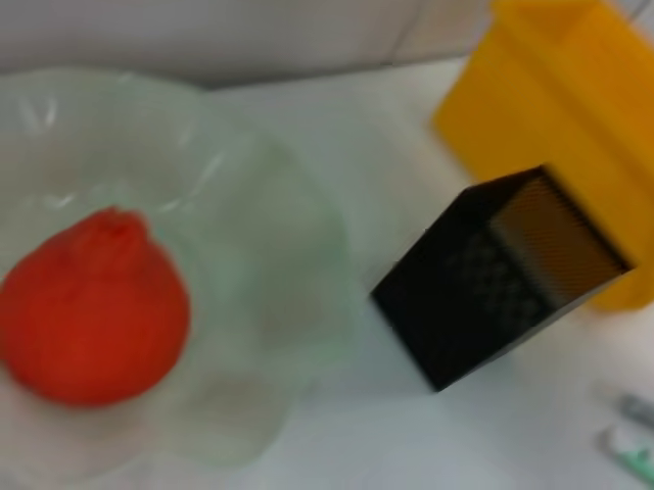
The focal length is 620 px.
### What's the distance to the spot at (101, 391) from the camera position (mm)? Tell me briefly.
Seen from the camera, the spot at (101, 391) lies at a depth of 259 millimetres.

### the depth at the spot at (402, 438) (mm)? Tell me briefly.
Seen from the camera, the spot at (402, 438) lies at a depth of 343 millimetres.

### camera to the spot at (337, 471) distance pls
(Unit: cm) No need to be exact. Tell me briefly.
The spot at (337, 471) appears at a camera distance of 32 centimetres.

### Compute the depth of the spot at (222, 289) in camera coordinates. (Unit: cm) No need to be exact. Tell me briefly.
The depth of the spot at (222, 289) is 35 centimetres.

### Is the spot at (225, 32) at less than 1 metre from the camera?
Yes.

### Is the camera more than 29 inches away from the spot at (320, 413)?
No.

